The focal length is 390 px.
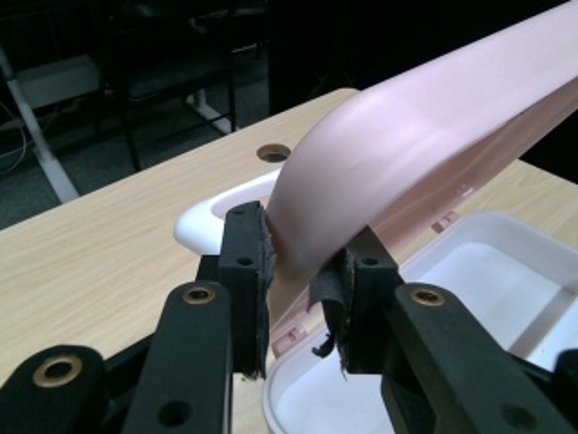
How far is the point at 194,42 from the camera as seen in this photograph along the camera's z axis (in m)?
1.40

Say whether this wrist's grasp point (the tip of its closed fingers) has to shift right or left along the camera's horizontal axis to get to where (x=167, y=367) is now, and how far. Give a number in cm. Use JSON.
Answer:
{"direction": "left", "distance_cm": 1.7}

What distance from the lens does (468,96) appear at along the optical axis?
0.09m

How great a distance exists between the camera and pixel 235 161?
55.8 cm

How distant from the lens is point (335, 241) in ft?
0.29

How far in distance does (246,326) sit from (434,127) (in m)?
0.06

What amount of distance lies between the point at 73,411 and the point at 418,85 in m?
0.09

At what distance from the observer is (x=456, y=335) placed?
63 mm

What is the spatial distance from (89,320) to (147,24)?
99.3 cm

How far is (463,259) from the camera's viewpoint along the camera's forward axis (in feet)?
0.94

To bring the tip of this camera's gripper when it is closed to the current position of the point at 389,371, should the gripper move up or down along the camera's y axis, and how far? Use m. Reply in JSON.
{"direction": "down", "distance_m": 0.023}

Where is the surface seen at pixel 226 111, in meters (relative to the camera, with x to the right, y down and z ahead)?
(-0.323, -0.542, 1.992)

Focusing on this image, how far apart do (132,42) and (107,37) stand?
0.680ft

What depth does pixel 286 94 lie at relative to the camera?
5.351 ft

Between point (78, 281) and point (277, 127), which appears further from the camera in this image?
point (277, 127)

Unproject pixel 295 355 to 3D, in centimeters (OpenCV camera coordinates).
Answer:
(0.3, 7.3, 20.7)

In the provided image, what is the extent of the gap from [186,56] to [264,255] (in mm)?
1431

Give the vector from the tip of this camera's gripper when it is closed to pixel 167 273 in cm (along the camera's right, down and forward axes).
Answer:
(-12.9, 5.2, 28.9)

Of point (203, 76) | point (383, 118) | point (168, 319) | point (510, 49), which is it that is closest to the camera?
point (168, 319)

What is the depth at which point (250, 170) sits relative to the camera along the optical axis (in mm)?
541

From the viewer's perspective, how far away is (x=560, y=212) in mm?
490

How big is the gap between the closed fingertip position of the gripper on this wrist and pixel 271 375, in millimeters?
109

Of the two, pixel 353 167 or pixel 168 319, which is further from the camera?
pixel 353 167

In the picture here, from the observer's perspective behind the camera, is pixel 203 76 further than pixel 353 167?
Yes

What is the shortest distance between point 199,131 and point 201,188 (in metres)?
1.43

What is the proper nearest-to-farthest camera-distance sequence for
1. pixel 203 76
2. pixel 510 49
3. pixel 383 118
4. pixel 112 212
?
1. pixel 383 118
2. pixel 510 49
3. pixel 112 212
4. pixel 203 76

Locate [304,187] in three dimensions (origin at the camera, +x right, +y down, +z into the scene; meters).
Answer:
(0.003, -0.007, 0.090)
